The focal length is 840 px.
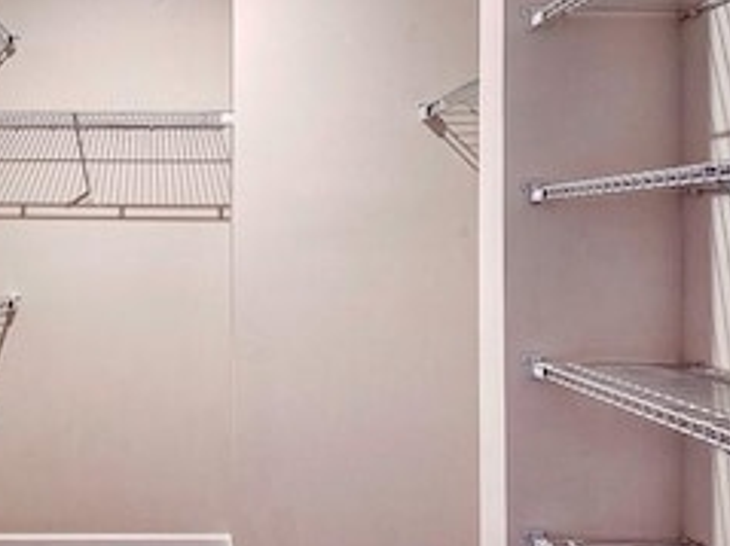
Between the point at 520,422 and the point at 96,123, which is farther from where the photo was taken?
the point at 96,123

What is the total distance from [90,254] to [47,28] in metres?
0.79

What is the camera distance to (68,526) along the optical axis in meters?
2.76

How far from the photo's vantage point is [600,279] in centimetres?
154

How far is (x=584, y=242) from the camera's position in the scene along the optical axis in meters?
1.53

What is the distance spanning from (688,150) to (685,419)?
622mm

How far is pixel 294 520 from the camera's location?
2465 mm

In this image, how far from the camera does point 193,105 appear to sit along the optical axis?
9.07ft

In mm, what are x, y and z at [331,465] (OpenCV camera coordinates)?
(-119, 539, 2475)

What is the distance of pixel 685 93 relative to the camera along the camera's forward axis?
60.8 inches

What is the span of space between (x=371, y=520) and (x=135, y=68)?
161 cm

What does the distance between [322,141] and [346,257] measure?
1.12ft

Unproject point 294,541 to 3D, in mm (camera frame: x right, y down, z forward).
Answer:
(-222, 756, 2468)

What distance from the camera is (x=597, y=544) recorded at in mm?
1560

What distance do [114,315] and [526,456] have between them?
165 centimetres

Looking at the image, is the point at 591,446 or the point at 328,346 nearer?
the point at 591,446

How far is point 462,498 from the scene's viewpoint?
2.54 metres

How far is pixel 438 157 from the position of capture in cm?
249

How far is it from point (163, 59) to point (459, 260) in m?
1.18

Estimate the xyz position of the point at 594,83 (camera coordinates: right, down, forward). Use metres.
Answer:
(0.37, -0.33, 1.52)
